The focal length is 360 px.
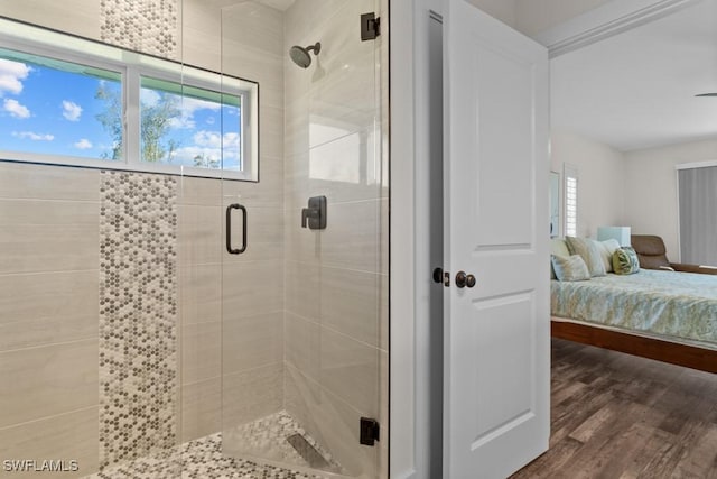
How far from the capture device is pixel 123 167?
1704 mm

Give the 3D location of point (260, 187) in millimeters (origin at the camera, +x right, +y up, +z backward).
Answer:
(-492, 259, -1801)

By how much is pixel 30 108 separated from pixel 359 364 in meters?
1.84

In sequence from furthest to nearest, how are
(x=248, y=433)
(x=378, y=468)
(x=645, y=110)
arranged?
(x=645, y=110), (x=248, y=433), (x=378, y=468)

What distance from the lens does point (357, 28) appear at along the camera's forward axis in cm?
152

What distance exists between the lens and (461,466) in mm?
1431

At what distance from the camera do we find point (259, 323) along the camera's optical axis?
6.28ft

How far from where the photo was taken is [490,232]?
153 centimetres

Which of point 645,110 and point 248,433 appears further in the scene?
point 645,110

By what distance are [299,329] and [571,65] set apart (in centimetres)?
332

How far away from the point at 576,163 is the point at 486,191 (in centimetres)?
460

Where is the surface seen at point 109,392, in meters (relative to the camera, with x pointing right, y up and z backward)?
(-1.17, -0.71, -1.68)

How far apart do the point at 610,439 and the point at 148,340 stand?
2.51 metres

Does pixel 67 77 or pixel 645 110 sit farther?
pixel 645 110

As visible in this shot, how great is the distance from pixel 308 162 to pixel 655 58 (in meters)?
3.28

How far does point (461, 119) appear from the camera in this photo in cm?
141

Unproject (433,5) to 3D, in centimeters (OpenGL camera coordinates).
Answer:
(31, 99, -151)

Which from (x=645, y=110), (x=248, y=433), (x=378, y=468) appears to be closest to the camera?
(x=378, y=468)

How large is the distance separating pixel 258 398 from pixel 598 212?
595cm

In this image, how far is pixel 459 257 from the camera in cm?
141

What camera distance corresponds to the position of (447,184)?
139 cm

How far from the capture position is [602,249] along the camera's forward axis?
418 centimetres

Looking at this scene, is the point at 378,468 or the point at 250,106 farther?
the point at 250,106
